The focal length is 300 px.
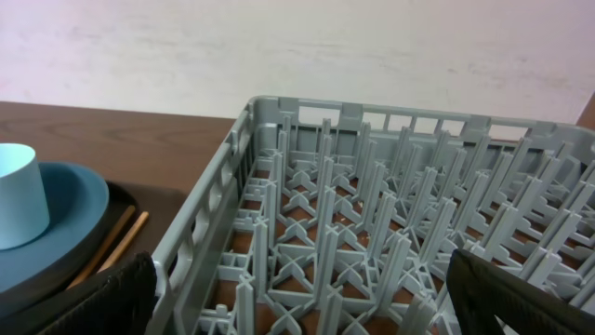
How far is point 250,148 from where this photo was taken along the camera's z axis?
415mm

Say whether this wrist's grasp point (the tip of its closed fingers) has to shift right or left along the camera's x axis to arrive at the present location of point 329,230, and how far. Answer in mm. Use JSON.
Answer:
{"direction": "right", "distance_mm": 26}

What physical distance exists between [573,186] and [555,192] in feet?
0.096

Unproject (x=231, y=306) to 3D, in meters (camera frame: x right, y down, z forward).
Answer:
(-0.054, 0.121, 0.258)

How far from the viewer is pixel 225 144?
0.305m

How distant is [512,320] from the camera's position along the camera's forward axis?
0.068 m

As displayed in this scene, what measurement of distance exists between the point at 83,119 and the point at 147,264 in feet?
1.954

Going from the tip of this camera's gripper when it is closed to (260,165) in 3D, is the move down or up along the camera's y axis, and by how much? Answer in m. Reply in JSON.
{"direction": "up", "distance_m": 0.036}

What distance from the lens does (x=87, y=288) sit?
6.8 cm

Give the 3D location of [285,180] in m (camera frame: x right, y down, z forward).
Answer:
(-0.012, 0.020, 0.428)

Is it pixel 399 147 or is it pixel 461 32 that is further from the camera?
pixel 461 32

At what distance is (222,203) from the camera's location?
0.293 metres

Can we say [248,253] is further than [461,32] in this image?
No

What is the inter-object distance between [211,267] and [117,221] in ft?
0.487

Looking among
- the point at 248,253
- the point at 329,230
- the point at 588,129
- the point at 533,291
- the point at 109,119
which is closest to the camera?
the point at 533,291

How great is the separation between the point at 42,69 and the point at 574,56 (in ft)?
3.175

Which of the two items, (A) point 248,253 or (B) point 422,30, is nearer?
(A) point 248,253

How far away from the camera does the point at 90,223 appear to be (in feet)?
1.010

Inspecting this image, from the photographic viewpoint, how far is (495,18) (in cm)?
49.6

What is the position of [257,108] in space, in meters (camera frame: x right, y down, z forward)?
(-0.052, -0.082, 0.433)

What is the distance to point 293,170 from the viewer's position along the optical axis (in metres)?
0.426

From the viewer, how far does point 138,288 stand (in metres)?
0.086

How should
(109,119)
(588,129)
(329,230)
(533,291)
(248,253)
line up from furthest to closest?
1. (109,119)
2. (588,129)
3. (248,253)
4. (329,230)
5. (533,291)

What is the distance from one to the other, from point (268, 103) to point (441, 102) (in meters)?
0.343

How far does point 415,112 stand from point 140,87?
0.497 m

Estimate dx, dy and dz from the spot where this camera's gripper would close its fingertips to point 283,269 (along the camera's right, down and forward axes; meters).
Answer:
(-0.010, 0.059, 0.178)

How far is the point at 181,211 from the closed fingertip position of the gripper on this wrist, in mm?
146
